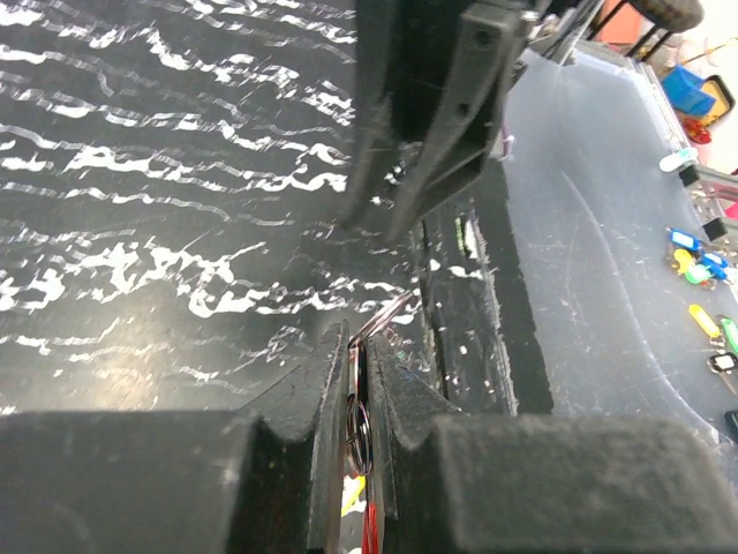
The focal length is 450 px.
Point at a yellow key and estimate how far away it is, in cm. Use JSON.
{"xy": [700, 316], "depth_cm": 59.8}
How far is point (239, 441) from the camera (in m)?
0.033
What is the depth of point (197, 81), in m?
0.482
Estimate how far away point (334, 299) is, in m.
0.419
